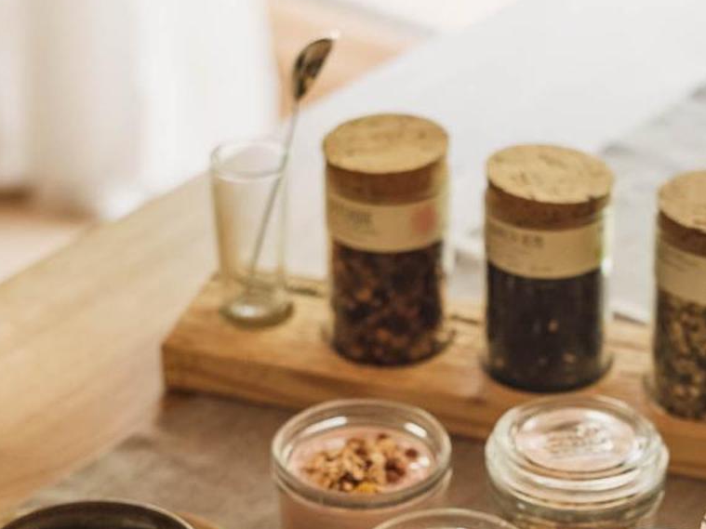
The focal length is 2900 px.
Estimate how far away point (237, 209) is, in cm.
143.6
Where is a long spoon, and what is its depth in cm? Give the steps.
Pixel: (300, 88)
Opposite edges: (248, 285), (317, 38)
Apparent size = sqrt((317 - 248)^2 + (285 - 38)^2) = 256 px
Actual size: about 12.2 cm
Distance = focal length * actual size / apparent size = 2900 * 12.2 / 256 = 138.2 cm
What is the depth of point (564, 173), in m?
1.360
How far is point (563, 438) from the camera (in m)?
1.298
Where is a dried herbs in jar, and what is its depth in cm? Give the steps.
Pixel: (388, 237)
Opposite edges: (386, 114), (388, 363)
Apparent size = sqrt((388 - 386)^2 + (363 - 114)^2) = 249 px
Actual size: about 12.0 cm
Distance = focal length * actual size / apparent size = 2900 * 12.0 / 249 = 139.8 cm
